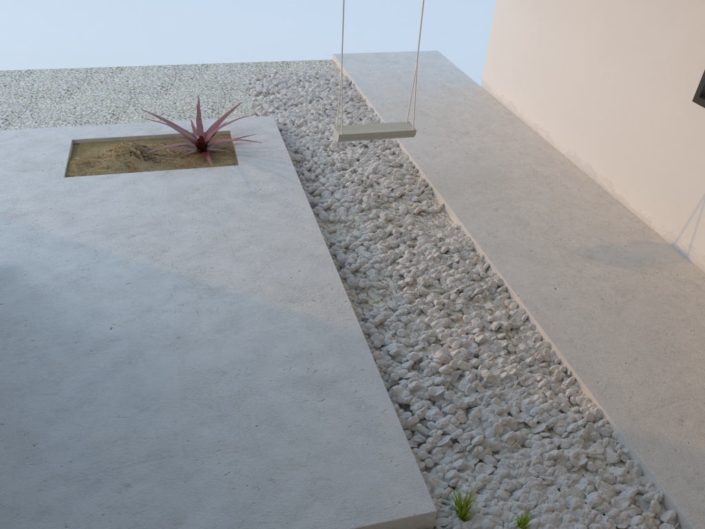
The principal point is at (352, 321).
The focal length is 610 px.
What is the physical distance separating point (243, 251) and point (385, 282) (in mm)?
729

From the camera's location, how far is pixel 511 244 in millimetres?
3317

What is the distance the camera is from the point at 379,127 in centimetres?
351

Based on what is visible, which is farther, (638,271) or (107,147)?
(107,147)

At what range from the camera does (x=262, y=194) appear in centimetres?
351

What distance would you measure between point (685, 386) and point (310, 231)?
190 centimetres

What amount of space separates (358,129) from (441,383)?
1687 millimetres

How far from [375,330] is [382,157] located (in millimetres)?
1851

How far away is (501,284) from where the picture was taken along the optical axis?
3.07 m

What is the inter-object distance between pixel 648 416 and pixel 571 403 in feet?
0.93

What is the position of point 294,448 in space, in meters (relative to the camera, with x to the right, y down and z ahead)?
(-0.20, 0.44, 2.11)

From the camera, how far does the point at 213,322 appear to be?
2.61 m

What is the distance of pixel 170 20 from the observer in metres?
9.09

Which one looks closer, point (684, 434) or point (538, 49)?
point (684, 434)

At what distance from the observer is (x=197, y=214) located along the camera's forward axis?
3.30 metres

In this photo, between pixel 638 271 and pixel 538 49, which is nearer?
pixel 638 271

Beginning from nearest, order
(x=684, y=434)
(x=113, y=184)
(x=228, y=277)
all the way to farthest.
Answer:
(x=684, y=434), (x=228, y=277), (x=113, y=184)

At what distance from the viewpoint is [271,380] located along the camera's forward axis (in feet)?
7.75

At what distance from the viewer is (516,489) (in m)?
2.14

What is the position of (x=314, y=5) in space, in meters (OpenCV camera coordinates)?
(-0.63, -5.29, 10.18)

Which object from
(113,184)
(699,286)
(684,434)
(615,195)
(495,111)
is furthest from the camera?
(495,111)

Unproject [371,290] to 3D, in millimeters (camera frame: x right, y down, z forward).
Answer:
(94, -158, 3029)

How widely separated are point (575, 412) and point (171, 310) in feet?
5.74
